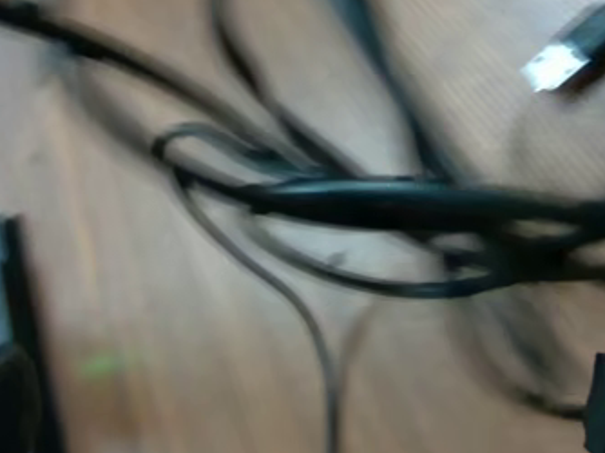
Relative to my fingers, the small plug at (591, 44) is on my right.
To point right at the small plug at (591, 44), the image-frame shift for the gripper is up.
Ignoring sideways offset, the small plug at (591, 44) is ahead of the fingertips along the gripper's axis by 10.4 centimeters.
